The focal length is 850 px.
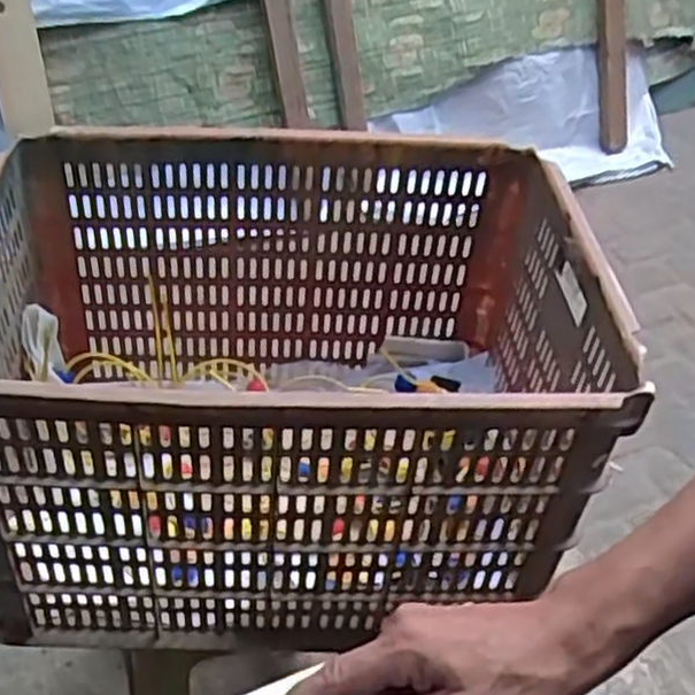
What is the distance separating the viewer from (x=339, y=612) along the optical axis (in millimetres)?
861

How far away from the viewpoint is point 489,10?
235.6 cm

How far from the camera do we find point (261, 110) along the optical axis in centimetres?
223.7

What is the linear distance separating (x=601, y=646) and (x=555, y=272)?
1.791 feet

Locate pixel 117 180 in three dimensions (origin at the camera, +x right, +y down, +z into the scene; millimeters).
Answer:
(-260, -188, 948)

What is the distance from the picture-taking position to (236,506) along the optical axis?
732 mm

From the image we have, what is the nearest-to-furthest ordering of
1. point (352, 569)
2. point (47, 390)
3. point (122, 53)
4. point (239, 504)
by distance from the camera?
point (47, 390), point (239, 504), point (352, 569), point (122, 53)

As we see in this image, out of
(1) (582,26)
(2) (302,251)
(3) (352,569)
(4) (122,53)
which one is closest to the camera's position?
(3) (352,569)

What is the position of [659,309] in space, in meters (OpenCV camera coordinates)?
(0.763, -0.091, 2.183)

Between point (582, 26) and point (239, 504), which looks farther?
point (582, 26)

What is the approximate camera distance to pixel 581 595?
1.374 ft

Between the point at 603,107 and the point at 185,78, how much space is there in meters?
1.253

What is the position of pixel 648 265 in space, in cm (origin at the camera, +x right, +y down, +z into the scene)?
(76.8, -20.8, 228.2)

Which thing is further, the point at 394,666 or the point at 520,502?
the point at 520,502

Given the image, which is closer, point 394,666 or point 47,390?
point 394,666

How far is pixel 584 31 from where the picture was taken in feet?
8.175

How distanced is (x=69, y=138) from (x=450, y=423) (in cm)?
52.5

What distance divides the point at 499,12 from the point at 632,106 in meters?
0.544

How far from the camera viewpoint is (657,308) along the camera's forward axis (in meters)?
2.189

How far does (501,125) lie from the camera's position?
251.9 centimetres

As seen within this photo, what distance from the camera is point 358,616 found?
2.839 feet

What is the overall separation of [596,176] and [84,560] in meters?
2.141

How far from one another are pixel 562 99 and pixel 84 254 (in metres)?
1.908
